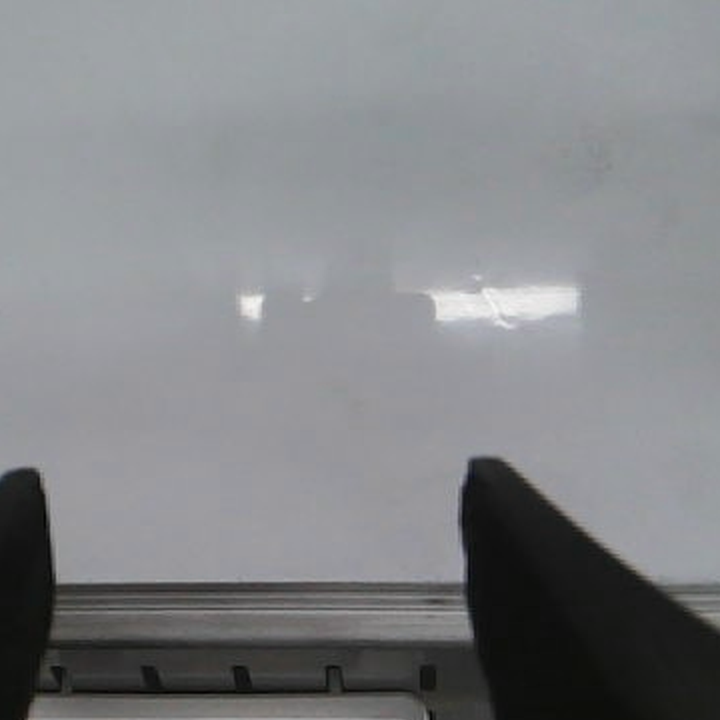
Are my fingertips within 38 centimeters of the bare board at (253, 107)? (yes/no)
yes
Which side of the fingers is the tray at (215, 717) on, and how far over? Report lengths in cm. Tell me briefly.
Roughly 1.7 centimeters left.
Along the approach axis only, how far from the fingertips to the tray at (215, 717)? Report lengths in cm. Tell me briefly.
24.1 centimeters along the approach axis.
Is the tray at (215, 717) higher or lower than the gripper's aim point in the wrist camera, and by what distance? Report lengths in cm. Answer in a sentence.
Move 27.1 centimeters down.
